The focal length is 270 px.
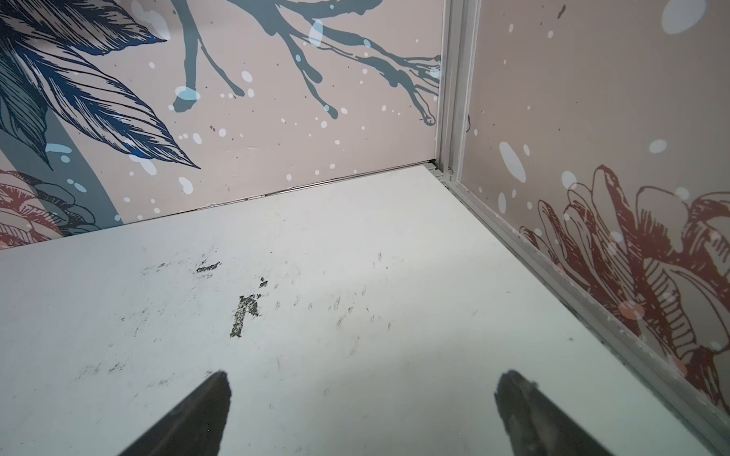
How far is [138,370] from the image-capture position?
22.8 centimetres

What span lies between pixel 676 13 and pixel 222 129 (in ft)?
1.626

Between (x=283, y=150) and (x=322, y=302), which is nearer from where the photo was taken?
(x=322, y=302)

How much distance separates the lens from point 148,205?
44.8 cm

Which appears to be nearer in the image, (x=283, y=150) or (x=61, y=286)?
(x=61, y=286)

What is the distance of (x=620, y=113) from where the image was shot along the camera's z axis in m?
0.231

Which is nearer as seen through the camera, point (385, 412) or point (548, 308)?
point (385, 412)

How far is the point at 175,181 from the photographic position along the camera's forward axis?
0.443m

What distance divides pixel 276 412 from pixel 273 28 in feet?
1.399

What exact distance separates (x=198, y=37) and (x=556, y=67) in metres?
0.436

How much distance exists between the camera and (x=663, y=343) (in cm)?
23.8

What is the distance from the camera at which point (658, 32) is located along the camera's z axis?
0.196 meters

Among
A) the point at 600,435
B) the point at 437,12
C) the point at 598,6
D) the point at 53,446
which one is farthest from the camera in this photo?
the point at 437,12

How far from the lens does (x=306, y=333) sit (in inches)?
9.52

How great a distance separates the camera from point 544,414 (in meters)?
0.072

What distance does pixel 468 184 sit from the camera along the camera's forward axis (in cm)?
49.5

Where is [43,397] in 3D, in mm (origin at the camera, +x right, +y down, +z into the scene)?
(-256, 127, 217)

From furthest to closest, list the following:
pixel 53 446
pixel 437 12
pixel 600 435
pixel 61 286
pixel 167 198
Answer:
pixel 167 198
pixel 437 12
pixel 61 286
pixel 53 446
pixel 600 435

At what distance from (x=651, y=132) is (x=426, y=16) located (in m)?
0.322

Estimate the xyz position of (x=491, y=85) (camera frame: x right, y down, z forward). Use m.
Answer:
(0.178, -0.186, 0.382)

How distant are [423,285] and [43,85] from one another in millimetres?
529

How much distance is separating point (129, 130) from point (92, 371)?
318 millimetres

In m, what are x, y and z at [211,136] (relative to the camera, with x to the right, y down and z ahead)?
(-0.239, -0.134, 0.426)
